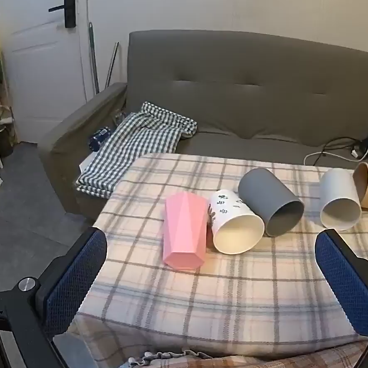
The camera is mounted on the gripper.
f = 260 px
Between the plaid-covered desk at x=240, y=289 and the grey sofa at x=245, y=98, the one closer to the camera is the plaid-covered desk.
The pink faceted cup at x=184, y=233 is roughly 5.7 centimetres across.
